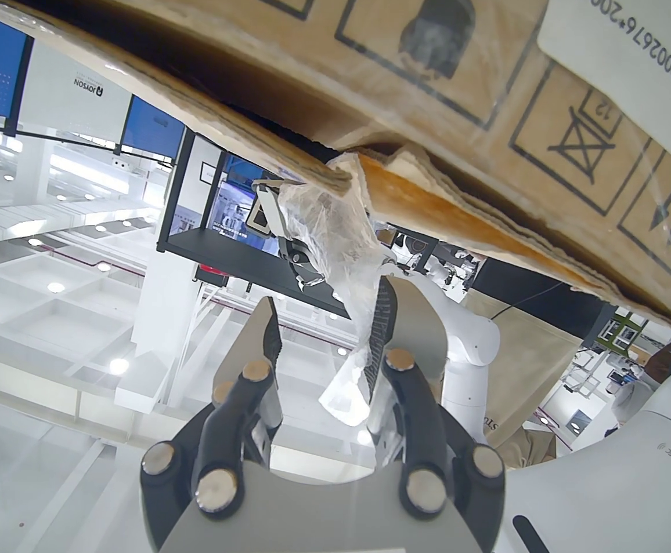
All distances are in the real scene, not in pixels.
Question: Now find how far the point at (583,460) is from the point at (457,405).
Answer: 20.8 centimeters

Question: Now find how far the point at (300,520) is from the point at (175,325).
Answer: 430.8 centimeters

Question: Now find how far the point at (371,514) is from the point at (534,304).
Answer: 90.9 centimeters

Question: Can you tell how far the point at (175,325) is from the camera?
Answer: 373.3 centimeters

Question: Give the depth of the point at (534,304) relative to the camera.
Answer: 77.9 centimeters

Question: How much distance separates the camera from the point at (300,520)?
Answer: 6.0 centimeters

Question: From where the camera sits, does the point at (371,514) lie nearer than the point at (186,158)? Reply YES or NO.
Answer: YES

